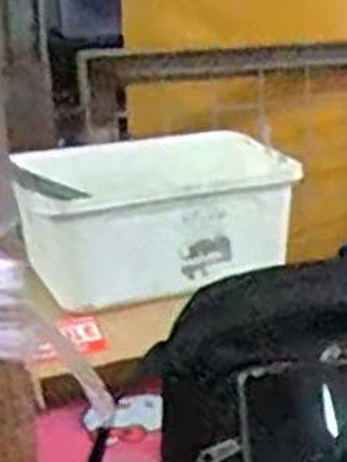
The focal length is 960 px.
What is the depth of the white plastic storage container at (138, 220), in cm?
85.5
